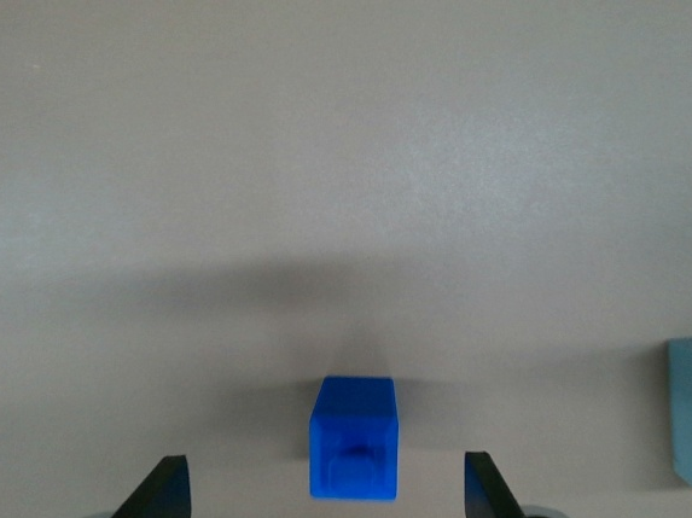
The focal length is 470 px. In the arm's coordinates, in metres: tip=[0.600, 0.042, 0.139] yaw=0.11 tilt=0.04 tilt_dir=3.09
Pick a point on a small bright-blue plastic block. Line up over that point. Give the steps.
Small bright-blue plastic block: pixel (355, 438)
Spot straight below the gripper: (356, 345)
Offset right in the picture ≈ 0.004 m
Offset up in the picture ≈ -0.032 m
Picture right, in the arm's axes = (cos(yaw), sin(yaw)) = (cos(0.11), sin(0.11)) = (0.994, 0.110)
Picture up, in the arm's axes = (-sin(yaw), cos(yaw)) = (-0.110, 0.994)
Move = offset right * picture right + offset up * picture up = 0.004 * (0.994, 0.110) + (-0.032) * (-0.110, 0.994) = (0.007, -0.031) m
Goal = tip + move = (0.600, 0.042) + (0.007, -0.031) = (0.607, 0.011) m
Distance to move = sqrt(0.007^2 + (-0.031)^2) = 0.032 m
Lined up before the move (within 0.02 m)? 0.032 >= 0.02, so no
